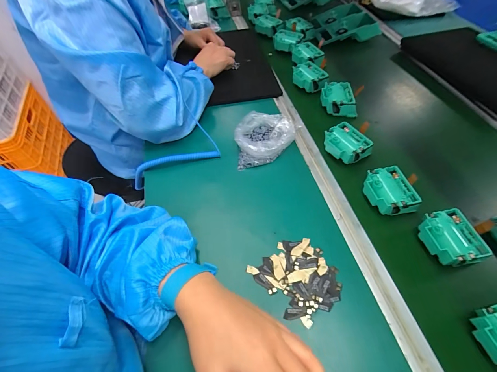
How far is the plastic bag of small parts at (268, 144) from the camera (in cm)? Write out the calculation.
Edge pixels: (234, 139), (294, 139)
Actual span: about 11.8 cm
Apparent span = 294 - 234 = 60 px
Focal length: about 250 px
Depth = focal length * actual span / apparent span = 250 * 11.8 / 60 = 49.2 cm
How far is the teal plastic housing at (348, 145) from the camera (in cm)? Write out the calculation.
Edge pixels: (329, 128), (367, 156)
Actual span: about 9.1 cm
Apparent span = sqrt((367 - 329)^2 + (156 - 128)^2) = 47 px
Depth = focal length * actual span / apparent span = 250 * 9.1 / 47 = 48.4 cm
